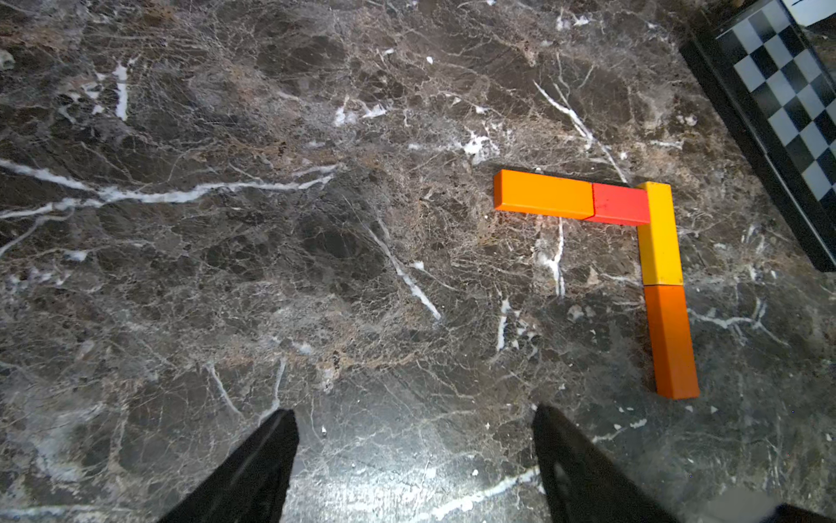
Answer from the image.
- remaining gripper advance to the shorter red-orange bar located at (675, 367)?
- 12.1 cm
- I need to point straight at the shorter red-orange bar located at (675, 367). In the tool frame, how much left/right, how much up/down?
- right by 22.8 cm; down by 10.7 cm
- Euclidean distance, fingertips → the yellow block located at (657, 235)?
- 29.4 cm
